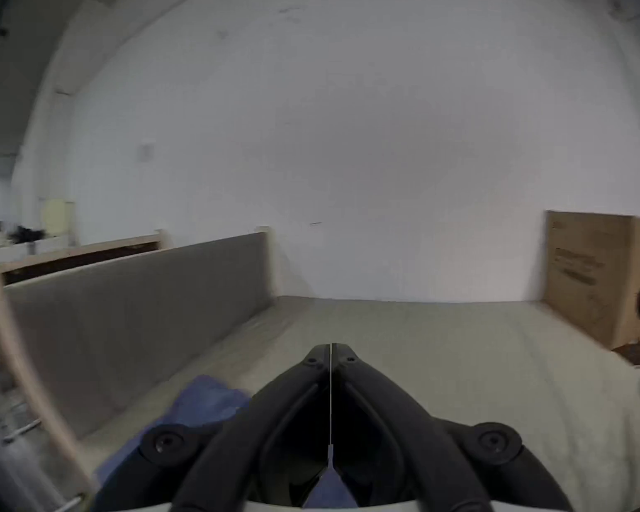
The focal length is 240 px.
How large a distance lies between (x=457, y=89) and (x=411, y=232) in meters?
0.81

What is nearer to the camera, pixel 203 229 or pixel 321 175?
pixel 321 175

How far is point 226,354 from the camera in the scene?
0.69m

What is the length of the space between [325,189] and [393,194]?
1.088 ft

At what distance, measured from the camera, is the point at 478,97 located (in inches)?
33.23

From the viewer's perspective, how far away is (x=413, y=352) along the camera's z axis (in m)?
0.66

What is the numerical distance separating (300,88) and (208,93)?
0.67 m

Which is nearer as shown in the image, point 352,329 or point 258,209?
point 352,329

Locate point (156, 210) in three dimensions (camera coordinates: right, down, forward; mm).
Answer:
(-1237, -335, 1486)

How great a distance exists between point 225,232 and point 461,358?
133.5cm

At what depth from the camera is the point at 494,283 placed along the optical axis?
0.99m

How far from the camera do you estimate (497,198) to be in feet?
3.04

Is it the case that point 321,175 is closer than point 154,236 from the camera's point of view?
Yes

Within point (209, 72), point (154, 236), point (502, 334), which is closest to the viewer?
point (502, 334)

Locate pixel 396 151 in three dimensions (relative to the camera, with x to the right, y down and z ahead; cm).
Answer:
(36.4, -50.1, 102.2)

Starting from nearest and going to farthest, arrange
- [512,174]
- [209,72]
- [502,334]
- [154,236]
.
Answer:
[502,334], [512,174], [209,72], [154,236]

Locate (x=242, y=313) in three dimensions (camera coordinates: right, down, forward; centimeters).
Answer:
(-31.8, 23.3, 91.3)

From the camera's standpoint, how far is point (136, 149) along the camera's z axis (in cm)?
145.5

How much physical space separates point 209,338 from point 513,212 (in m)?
1.45

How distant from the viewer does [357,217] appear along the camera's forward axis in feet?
3.71

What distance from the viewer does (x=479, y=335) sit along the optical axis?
682mm

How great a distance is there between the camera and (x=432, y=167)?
0.99 m

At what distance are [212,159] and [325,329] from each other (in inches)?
46.35
